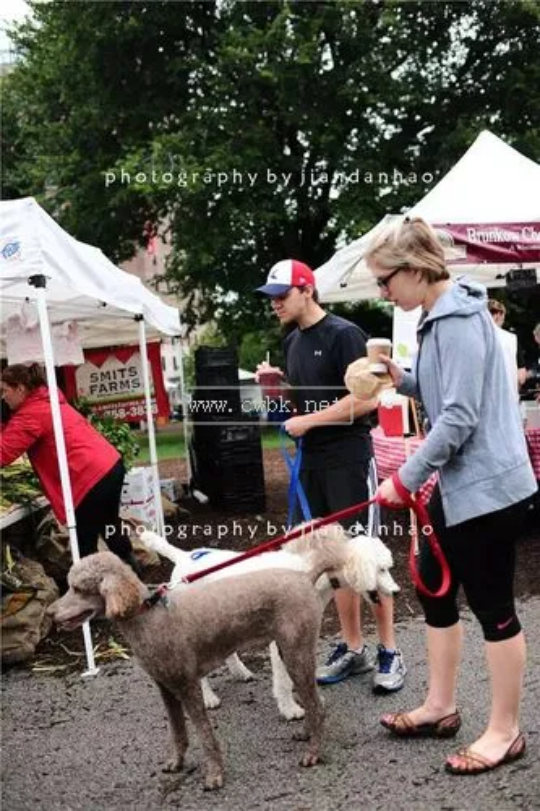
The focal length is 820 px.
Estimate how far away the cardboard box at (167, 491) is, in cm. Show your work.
Endpoints: (172, 478), (172, 502)
Actual span ≈ 30.3 cm
Span in the image = 502 − 478 = 24 px
Depth = focal length × actual span ÷ span in the image = 820 × 30.3 ÷ 24 = 1035.2 cm
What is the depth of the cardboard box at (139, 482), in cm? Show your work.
Endpoints: (134, 467), (134, 503)
Actual span ≈ 33.7 cm
Span in the image = 503 − 467 = 36 px
Depth = focal length × actual span ÷ span in the image = 820 × 33.7 ÷ 36 = 767.6 cm
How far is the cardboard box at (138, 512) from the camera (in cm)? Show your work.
Endpoints: (120, 514), (156, 514)
Actual span ≈ 33.2 cm
Span in the image = 156 − 120 = 36 px
Depth = focal length × actual span ÷ span in the image = 820 × 33.2 ÷ 36 = 756.2 cm
